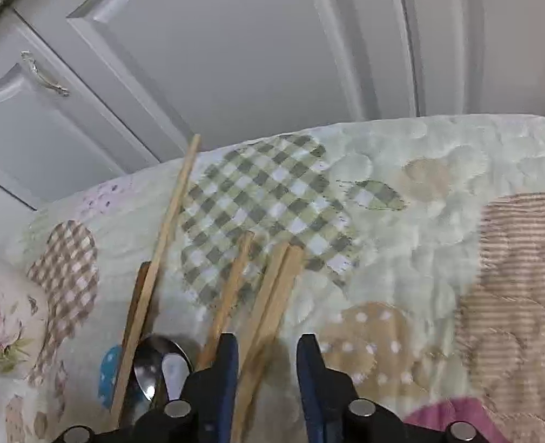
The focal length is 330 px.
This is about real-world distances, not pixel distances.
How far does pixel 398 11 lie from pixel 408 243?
32.1 cm

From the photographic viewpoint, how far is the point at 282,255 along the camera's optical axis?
162mm

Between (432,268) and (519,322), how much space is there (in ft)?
0.155

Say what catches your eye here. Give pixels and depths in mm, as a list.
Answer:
- spoon [156,369]: 144 mm

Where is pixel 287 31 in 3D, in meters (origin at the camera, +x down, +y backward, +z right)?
(-0.231, -0.356, 0.020)

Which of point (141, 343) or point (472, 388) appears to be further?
point (141, 343)

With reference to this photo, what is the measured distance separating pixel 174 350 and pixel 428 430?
0.117m

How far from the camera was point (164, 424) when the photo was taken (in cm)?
6.6

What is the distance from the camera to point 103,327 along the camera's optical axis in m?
0.185

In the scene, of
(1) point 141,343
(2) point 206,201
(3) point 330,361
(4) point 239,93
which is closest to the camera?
(3) point 330,361

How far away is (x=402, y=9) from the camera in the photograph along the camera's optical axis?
31.1 cm

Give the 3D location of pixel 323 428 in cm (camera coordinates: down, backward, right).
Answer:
(5.1, -7.0, 1.3)

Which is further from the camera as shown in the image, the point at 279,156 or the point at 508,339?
the point at 279,156

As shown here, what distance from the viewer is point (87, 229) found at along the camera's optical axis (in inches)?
9.46

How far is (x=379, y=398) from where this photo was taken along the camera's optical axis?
11.5 cm

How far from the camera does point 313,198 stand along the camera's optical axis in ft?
0.569

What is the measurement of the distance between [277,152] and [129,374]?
0.153 metres

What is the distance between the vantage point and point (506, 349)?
0.104 meters
